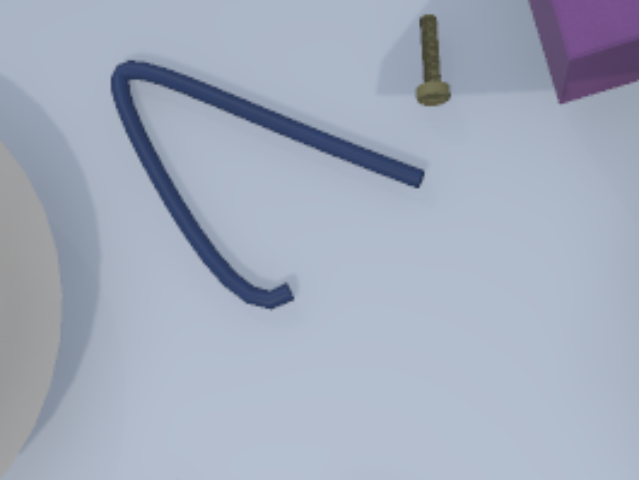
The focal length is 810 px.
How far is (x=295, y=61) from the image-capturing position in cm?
30.1

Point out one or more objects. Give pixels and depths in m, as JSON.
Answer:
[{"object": "bolt", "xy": [432, 66], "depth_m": 0.281}]

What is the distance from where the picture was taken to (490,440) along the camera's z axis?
256 millimetres

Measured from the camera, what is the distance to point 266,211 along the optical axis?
29.0 cm

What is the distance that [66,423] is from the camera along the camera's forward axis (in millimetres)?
287

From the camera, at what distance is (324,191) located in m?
0.287
